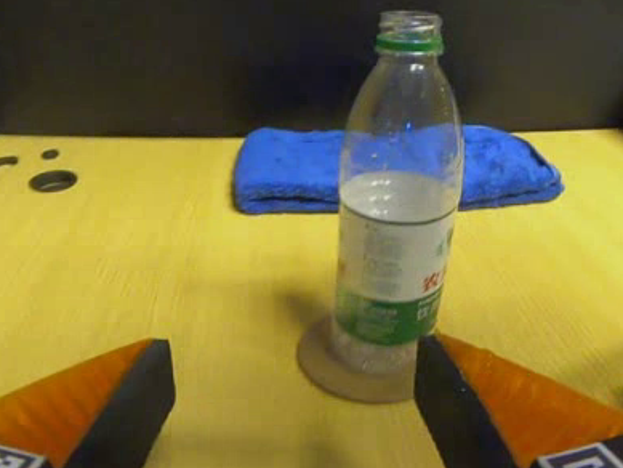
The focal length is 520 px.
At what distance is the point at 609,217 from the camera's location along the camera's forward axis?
45.0cm

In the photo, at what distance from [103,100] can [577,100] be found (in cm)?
64.1

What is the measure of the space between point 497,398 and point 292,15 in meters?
0.520

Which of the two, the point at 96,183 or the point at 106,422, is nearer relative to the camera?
the point at 106,422

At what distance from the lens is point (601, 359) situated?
29.6 centimetres

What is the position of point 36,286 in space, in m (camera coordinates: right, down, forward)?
(-0.205, 0.056, 0.350)

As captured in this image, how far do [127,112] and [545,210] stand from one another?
0.491m

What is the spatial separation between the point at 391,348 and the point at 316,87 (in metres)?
0.409

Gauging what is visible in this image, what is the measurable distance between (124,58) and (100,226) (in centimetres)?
24.8

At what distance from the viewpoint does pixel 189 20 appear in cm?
51.0

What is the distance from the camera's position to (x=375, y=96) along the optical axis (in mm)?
211

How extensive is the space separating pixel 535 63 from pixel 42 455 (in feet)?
2.241

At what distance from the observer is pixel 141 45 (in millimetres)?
524

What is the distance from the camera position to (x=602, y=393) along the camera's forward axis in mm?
271

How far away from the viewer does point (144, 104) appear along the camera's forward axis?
57.7 cm

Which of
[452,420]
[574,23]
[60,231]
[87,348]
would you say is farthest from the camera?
[574,23]

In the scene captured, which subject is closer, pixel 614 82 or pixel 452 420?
pixel 452 420

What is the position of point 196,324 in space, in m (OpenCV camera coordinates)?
(-0.076, 0.072, 0.336)

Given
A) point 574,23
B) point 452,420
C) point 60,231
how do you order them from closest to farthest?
point 452,420 < point 60,231 < point 574,23

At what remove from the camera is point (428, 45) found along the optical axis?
19.8cm

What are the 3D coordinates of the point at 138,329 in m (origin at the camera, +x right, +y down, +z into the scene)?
(-0.113, 0.077, 0.327)

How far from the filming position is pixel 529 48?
0.576 metres
